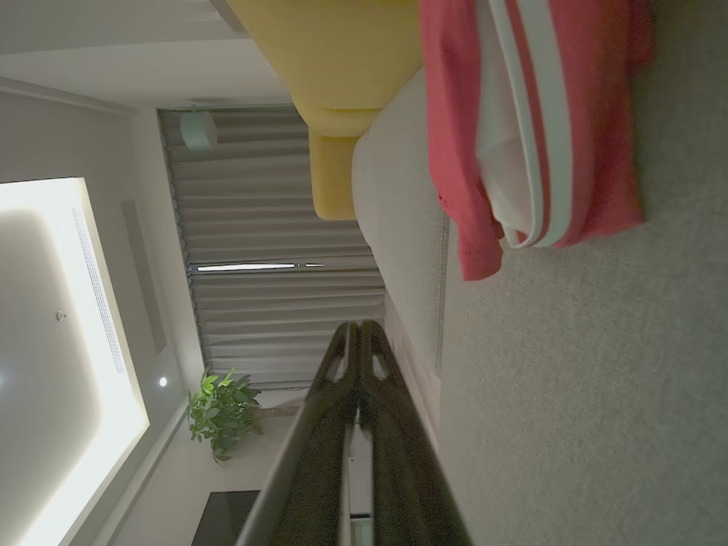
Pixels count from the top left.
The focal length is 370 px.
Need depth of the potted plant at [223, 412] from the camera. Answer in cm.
It's roughly 323.4 centimeters from the lens.
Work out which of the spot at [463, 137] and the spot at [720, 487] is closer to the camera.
The spot at [720, 487], by the look of it.
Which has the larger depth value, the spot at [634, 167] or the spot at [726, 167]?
The spot at [634, 167] is further.
